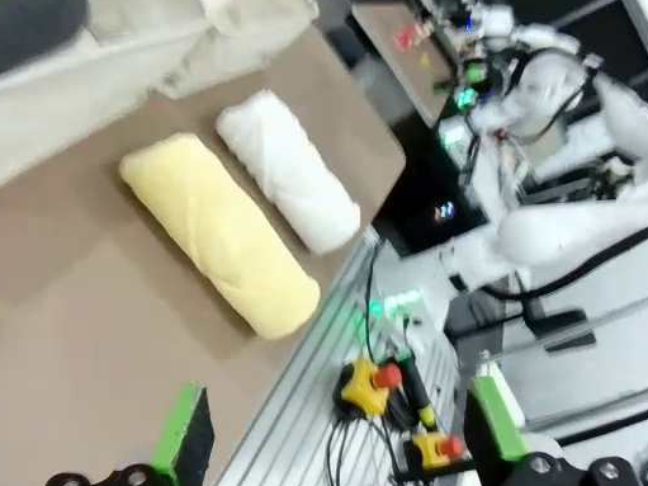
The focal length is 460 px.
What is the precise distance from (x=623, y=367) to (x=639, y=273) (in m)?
0.944

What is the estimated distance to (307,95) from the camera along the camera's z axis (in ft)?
2.548

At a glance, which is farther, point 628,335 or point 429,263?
point 628,335

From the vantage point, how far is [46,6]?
319mm

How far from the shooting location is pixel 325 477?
25.45 inches

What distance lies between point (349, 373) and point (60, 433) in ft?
1.786

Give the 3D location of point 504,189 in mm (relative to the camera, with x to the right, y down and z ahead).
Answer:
(886, -269, 2144)

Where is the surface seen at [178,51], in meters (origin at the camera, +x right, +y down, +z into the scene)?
(-0.136, -0.179, 0.390)

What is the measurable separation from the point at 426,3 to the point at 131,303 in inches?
156.51

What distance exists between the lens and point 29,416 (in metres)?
0.261

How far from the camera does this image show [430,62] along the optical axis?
7.111 feet

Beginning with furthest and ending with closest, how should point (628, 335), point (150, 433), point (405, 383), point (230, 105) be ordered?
point (628, 335)
point (405, 383)
point (230, 105)
point (150, 433)

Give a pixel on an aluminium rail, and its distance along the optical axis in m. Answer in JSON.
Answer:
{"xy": [294, 428], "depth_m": 0.642}

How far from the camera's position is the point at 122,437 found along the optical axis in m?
0.311

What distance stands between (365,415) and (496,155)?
1.965 metres

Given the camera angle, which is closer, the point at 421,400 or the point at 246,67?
the point at 246,67

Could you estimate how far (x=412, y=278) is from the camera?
3.043 ft

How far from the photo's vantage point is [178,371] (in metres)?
0.377
